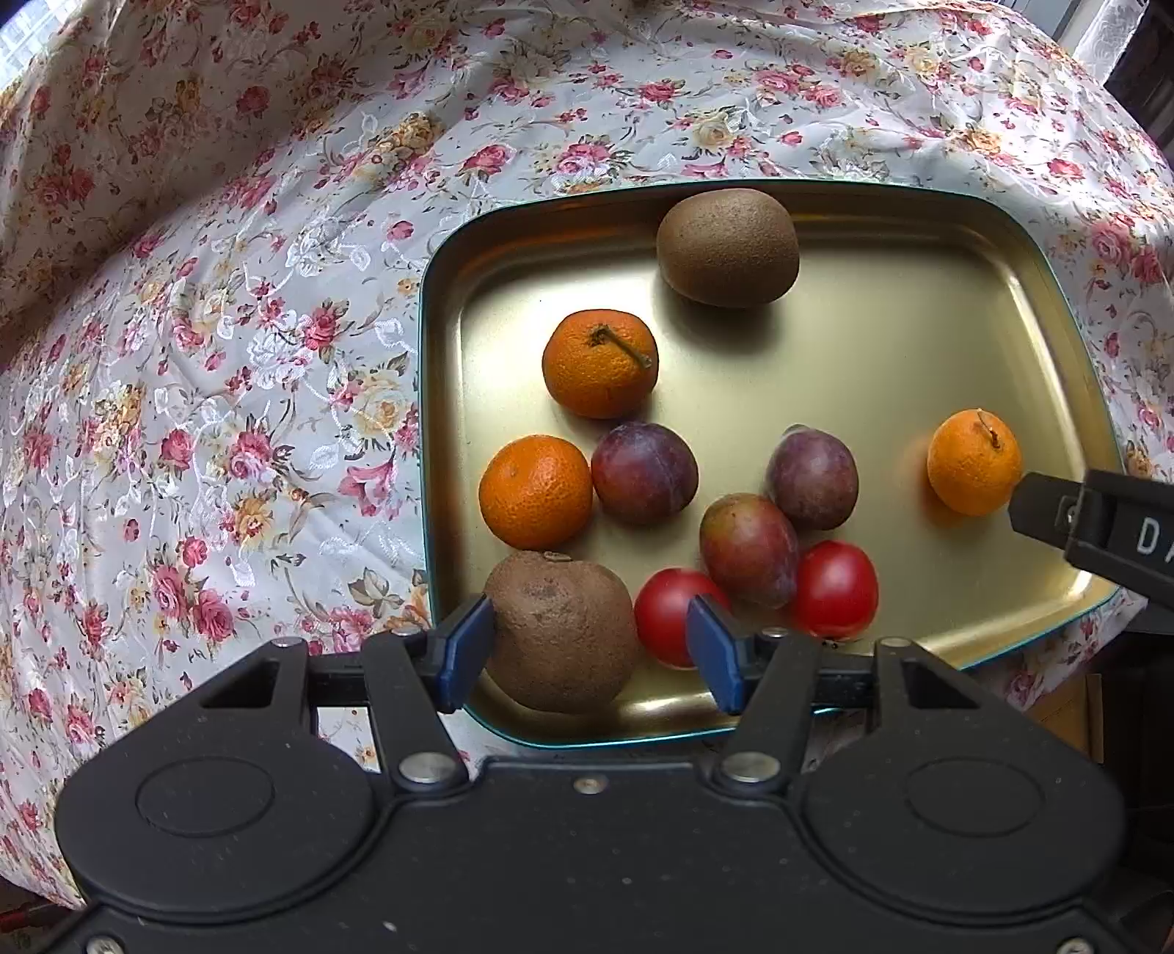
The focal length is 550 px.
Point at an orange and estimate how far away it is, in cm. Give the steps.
Pixel: (601, 362)
Edge pixels: (541, 363), (657, 363)
Size in the image = 657 - 541 = 116 px
Actual size ~ 4.2 cm
Depth = focal length * actual size / size in the image = 550 * 4.2 / 116 = 19.9 cm
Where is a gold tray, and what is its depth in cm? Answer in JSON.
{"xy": [923, 306], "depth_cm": 22.0}
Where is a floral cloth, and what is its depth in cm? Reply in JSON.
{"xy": [234, 187], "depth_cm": 27.2}
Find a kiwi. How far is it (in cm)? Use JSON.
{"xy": [727, 246], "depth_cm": 18.9}
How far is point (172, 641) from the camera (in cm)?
20.2
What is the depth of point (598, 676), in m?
0.158
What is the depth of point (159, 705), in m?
0.195
